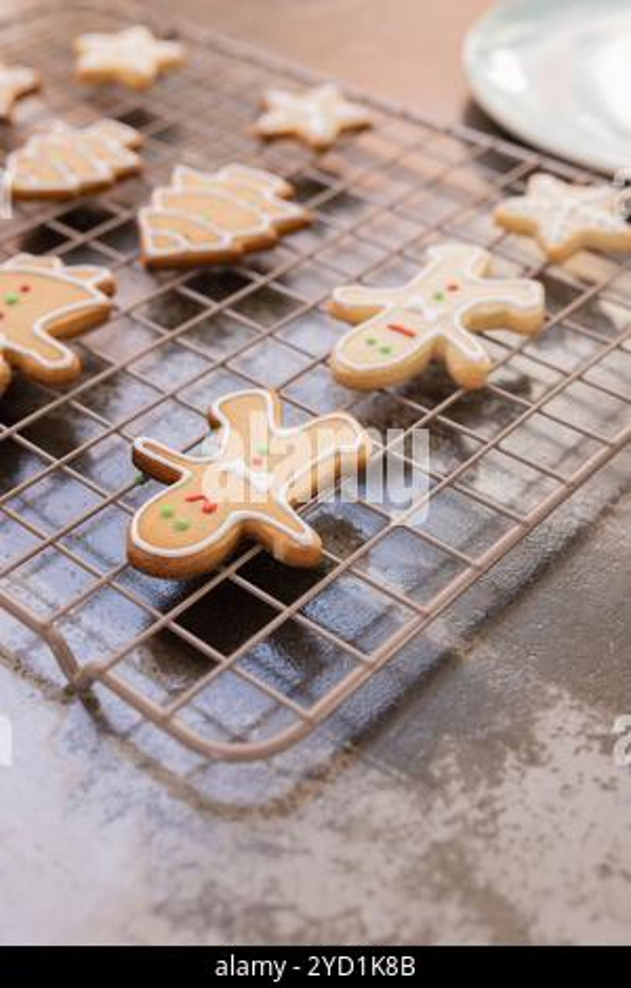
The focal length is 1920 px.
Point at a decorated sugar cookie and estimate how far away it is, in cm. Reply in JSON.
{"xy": [240, 488], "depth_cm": 62.8}
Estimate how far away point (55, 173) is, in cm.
78.5
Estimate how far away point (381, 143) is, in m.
0.840
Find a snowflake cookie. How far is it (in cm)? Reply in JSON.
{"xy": [310, 116], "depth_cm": 82.3}
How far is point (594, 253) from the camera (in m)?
0.763
